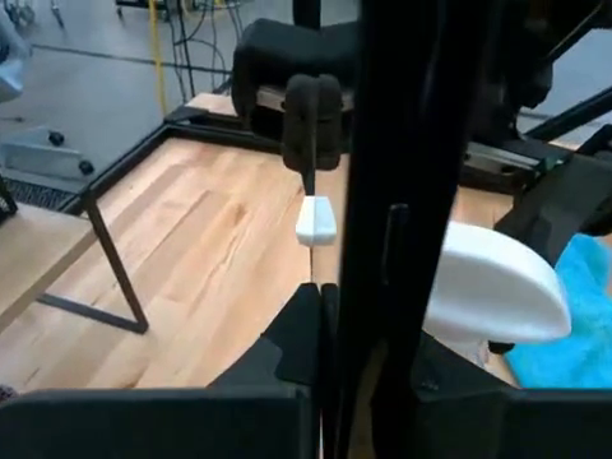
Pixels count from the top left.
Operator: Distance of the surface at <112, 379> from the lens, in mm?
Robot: 395 mm
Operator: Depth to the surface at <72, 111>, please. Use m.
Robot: 2.668 m
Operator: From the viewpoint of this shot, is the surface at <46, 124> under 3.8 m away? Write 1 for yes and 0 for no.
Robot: 1
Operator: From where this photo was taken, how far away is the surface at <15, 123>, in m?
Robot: 2.541 m
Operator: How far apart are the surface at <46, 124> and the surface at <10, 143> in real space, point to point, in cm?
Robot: 54.0 cm
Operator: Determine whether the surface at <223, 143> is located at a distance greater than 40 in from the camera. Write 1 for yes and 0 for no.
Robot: 0
